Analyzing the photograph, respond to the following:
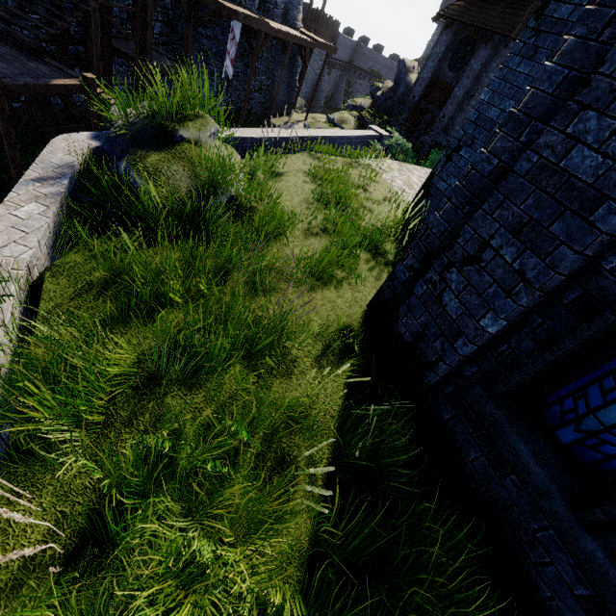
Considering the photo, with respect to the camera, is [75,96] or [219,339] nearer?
[219,339]

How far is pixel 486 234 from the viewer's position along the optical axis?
289 cm

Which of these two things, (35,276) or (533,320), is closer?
(533,320)

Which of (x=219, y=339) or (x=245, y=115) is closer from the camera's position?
(x=219, y=339)

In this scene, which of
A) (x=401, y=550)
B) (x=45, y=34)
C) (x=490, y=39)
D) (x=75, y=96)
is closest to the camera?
(x=401, y=550)

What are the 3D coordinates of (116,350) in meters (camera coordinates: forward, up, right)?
(2.92, -0.41, -1.81)

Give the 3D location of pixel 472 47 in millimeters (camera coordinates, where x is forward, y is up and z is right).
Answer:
(19484, 16470, 10382)

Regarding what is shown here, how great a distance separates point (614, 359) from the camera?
7.73 feet

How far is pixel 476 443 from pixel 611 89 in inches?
123

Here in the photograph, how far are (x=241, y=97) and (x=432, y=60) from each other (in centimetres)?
1360

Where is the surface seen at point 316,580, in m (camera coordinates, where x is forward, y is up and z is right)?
(2.08, -1.84, 0.06)

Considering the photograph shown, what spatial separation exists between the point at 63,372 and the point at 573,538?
429 centimetres

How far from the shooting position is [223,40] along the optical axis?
59.1 ft

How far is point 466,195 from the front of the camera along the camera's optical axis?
328 centimetres

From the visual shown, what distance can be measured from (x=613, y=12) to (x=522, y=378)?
286 cm

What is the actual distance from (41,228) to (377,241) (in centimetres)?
526

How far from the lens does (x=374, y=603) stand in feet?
7.06

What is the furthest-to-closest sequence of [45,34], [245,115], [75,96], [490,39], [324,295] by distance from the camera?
1. [245,115]
2. [490,39]
3. [75,96]
4. [45,34]
5. [324,295]

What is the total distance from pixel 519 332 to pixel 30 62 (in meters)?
15.0

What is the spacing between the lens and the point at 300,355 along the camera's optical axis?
365 cm

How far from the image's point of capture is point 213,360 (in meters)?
3.11

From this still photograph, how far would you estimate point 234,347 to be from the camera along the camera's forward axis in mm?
3346

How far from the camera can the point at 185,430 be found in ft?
8.59
